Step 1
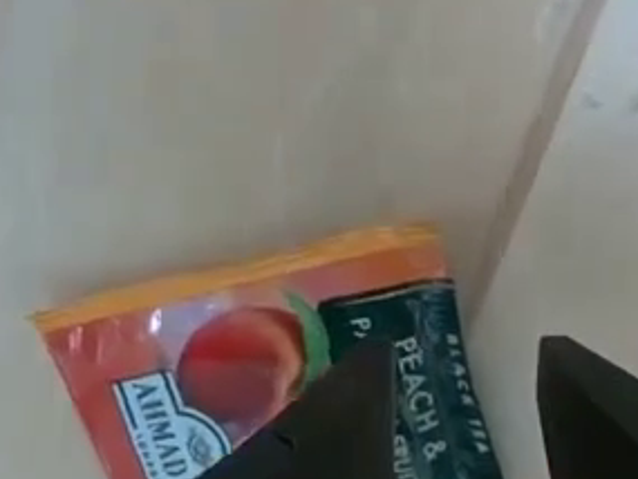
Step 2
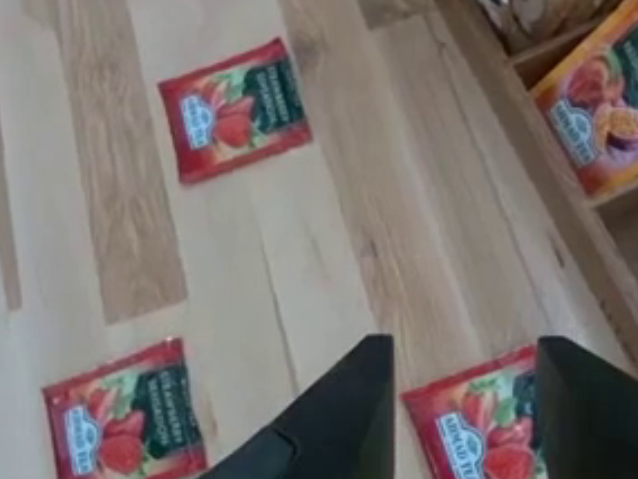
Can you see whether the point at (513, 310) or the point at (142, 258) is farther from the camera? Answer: Farther: the point at (142, 258)
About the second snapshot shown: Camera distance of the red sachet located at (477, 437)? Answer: I'd say 31.8cm.
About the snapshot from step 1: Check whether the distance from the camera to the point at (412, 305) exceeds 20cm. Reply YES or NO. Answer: NO.
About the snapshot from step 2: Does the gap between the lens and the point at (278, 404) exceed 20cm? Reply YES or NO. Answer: YES.
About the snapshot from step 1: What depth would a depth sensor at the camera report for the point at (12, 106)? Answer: Its depth is about 12.6cm.
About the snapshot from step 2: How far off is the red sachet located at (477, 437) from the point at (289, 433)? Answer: approx 26.4cm
